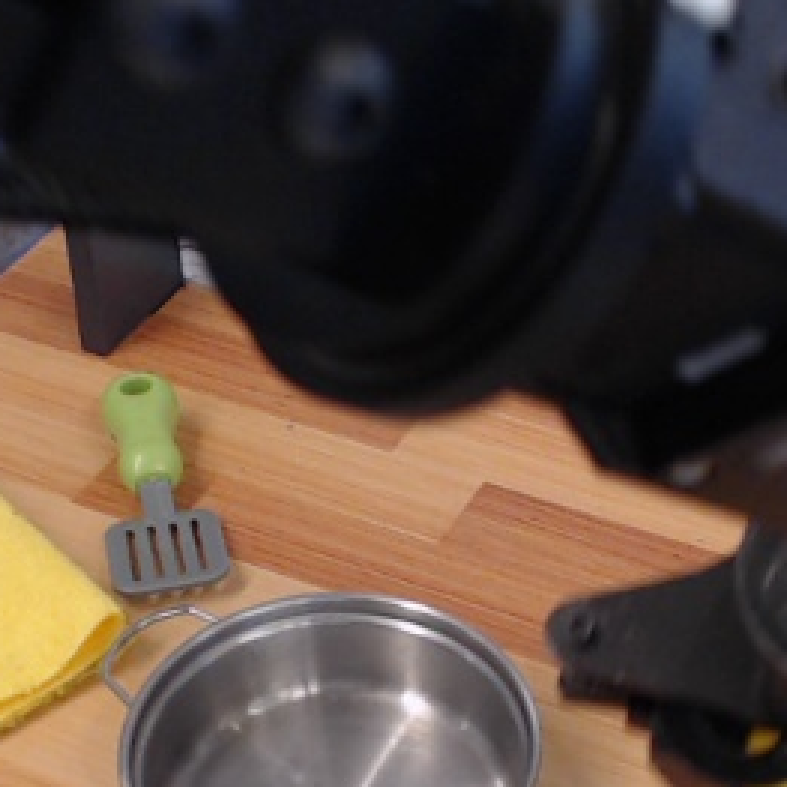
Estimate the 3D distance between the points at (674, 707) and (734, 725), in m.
0.01
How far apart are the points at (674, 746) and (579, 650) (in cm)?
2.5
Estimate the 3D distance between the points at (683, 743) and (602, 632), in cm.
2.5
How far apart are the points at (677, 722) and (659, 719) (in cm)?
0.3
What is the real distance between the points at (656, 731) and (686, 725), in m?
0.005
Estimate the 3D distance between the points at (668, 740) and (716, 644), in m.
0.02
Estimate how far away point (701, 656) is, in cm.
30.1
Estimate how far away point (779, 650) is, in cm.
25.3
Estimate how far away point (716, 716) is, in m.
0.32
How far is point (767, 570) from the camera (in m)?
0.26
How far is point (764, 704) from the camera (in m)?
0.29
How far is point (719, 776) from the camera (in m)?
0.32
